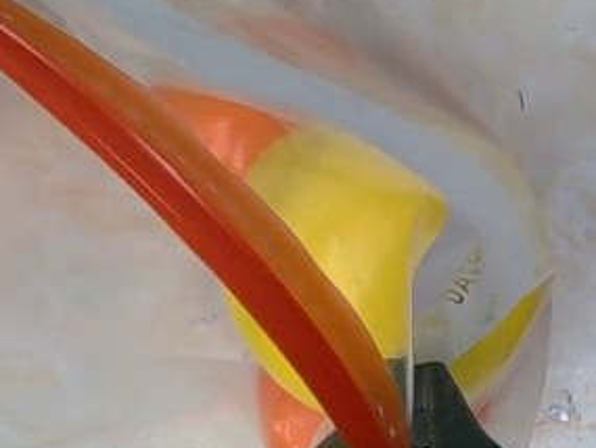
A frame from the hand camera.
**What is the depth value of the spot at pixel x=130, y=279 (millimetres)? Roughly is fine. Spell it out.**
Three hundred twenty-two millimetres.

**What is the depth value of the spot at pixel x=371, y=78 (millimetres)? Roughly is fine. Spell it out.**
Three hundred seven millimetres.

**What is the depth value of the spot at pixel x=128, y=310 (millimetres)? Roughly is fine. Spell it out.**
Three hundred twenty-three millimetres.

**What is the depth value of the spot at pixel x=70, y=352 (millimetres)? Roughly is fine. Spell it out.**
Three hundred twenty-six millimetres.

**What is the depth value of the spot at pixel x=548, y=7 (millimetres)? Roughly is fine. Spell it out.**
Two hundred ninety-eight millimetres.

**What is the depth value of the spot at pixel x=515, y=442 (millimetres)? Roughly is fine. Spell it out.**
Two hundred ninety-eight millimetres.

